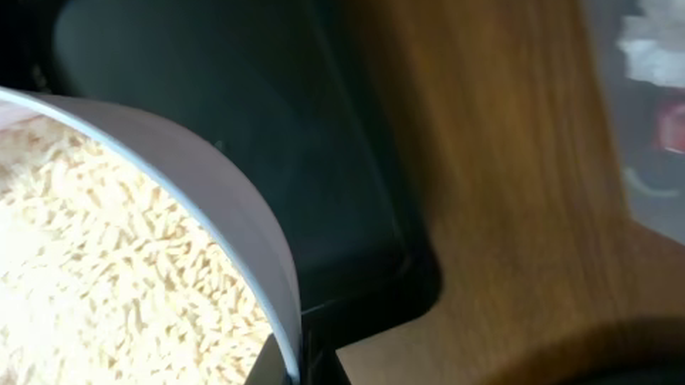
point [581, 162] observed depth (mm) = 310
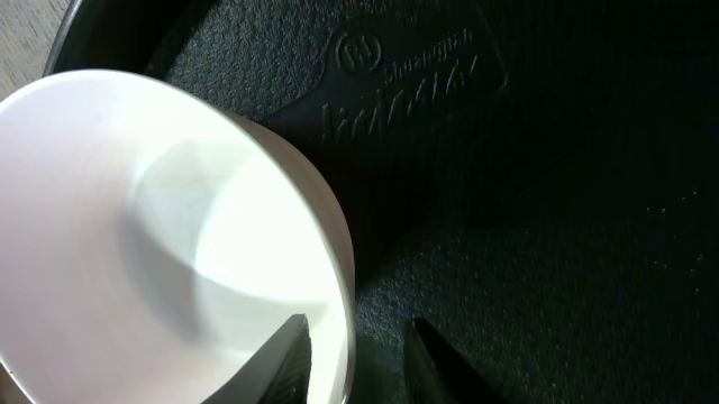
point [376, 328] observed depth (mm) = 138
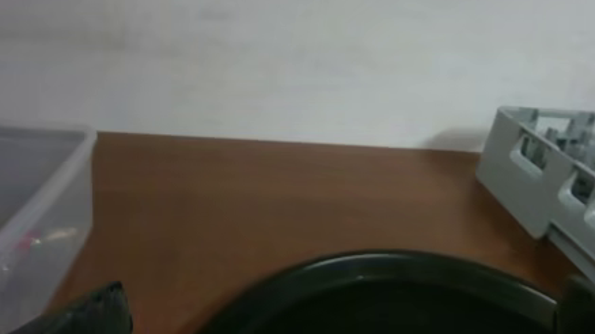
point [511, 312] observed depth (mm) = 341
